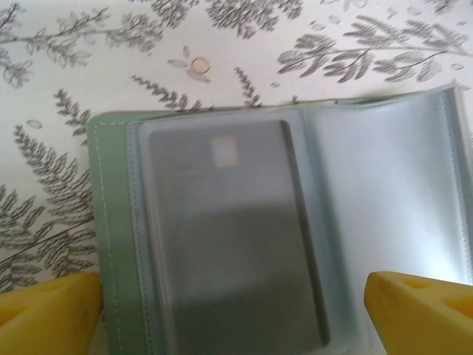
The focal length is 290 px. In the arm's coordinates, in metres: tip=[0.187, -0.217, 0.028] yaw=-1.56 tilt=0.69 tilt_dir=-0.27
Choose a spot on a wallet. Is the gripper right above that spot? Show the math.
Wallet: at (247, 222)
Spot straight below the gripper: (239, 279)
Gap right in the image: about 0.003 m
Gap up in the image: about 0.020 m
Image right, in the arm's axes = (cos(yaw), sin(yaw)) = (cos(-1.56), sin(-1.56)) = (0.011, -1.000)
Image up, in the arm's axes = (-sin(yaw), cos(yaw)) = (1.000, 0.011)
Move = gap right * image right + gap up * image up = 0.003 * (0.011, -1.000) + 0.020 * (1.000, 0.011) = (0.020, -0.003) m
New position = tip + move = (0.187, -0.217) + (0.020, -0.003) = (0.207, -0.220) m
Length of the move = sqrt(0.020^2 + (-0.003)^2) = 0.02022 m
Lined up (within 0.02 m)? 0.02022 >= 0.02, so no
